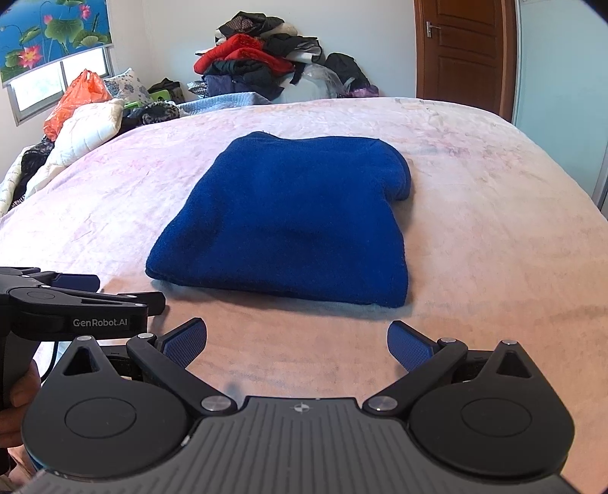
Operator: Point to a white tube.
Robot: White tube not found.
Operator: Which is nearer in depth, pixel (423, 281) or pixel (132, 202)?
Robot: pixel (423, 281)
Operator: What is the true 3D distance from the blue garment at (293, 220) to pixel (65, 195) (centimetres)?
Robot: 57
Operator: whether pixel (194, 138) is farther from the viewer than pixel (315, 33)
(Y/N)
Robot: N.
